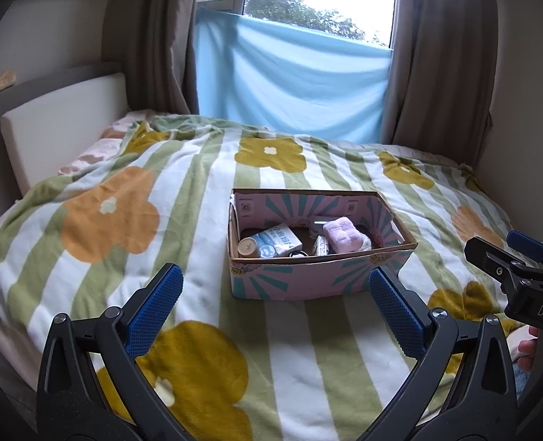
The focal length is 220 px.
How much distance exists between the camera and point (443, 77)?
0.721 metres

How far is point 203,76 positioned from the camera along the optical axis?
3.184ft

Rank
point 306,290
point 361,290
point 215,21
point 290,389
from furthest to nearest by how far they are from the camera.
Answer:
point 215,21
point 361,290
point 306,290
point 290,389

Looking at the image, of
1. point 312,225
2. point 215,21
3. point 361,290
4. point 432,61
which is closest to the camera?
point 361,290

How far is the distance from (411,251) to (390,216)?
92mm

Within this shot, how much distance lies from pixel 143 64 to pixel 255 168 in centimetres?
86.6

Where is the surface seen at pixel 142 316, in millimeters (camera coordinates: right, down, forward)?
(-50, 39, 71)

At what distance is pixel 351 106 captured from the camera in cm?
106.4

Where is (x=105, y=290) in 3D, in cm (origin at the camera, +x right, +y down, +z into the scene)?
(-29.5, 13.2, 30.0)

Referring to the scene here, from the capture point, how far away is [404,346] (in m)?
0.067

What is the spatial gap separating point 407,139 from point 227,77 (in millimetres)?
1048

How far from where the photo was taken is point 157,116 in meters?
0.792

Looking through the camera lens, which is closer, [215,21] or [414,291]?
[414,291]

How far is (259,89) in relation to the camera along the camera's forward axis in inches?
40.53

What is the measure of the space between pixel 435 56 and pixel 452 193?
0.722 m

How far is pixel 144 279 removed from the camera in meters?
0.347

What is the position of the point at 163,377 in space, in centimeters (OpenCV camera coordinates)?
(-15.2, 22.4, 22.7)

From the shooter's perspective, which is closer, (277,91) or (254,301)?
(254,301)

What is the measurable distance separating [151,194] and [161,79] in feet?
2.493

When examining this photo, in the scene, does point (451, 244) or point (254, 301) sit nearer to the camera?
point (254, 301)

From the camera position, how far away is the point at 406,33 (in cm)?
62.7

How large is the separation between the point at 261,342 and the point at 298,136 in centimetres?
77.7

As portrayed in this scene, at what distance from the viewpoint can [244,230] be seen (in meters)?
0.456
